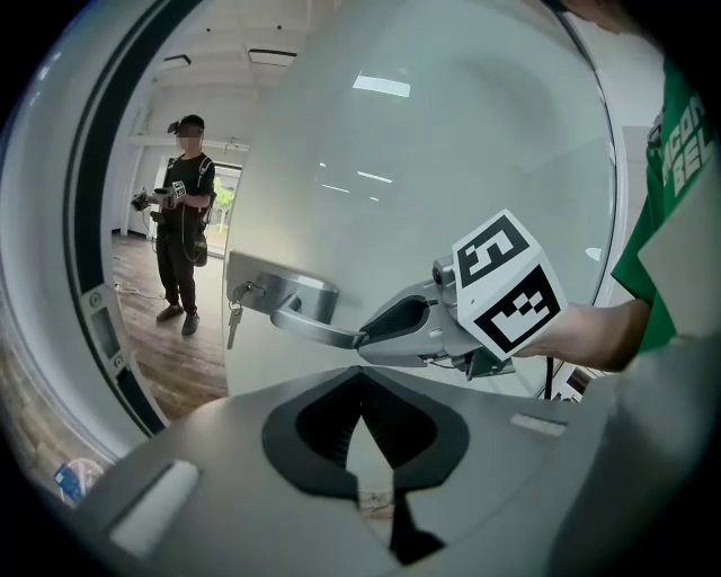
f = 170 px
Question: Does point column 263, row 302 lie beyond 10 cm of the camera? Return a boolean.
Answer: true

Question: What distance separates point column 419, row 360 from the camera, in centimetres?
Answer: Point column 419, row 360 sits about 13.3 cm away.

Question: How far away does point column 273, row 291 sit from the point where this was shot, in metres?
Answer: 0.203 m.

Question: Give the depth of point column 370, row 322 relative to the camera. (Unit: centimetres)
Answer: About 19.1 cm.

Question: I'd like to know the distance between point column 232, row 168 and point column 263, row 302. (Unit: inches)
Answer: 148.4 in or so.

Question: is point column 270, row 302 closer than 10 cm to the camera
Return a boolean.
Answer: false

